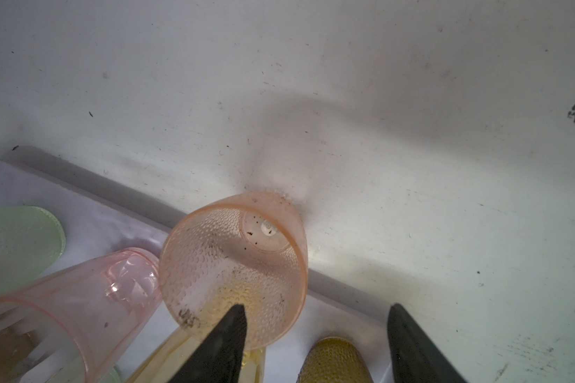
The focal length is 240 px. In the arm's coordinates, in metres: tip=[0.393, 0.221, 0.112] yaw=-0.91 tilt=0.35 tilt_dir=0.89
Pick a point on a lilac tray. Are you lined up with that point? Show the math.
Lilac tray: pixel (88, 222)
Where the gripper would land: (324, 232)
Offset right in the picture ≈ -0.192 m
Offset up in the picture ≈ 0.007 m
Picture right, in the arm's axes = (cos(yaw), sin(yaw)) = (cos(-0.91), sin(-0.91)) = (0.614, -0.790)
Picture up, in the arm's axes = (-sin(yaw), cos(yaw)) = (0.790, 0.614)
Move = offset right × picture right + offset up × picture up = -0.192 × (0.614, -0.790) + 0.007 × (0.790, 0.614) = (-0.112, 0.156) m
Target = tip + move = (0.393, 0.221) + (-0.112, 0.156) = (0.281, 0.377) m
Length of the move = √((-0.112)² + 0.156²) = 0.192 m
Lined up (within 0.02 m)? 0.192 ≥ 0.02, so no
